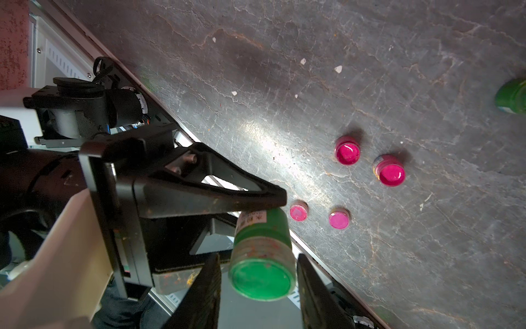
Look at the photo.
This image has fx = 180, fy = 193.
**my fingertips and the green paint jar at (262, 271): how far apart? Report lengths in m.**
0.009 metres

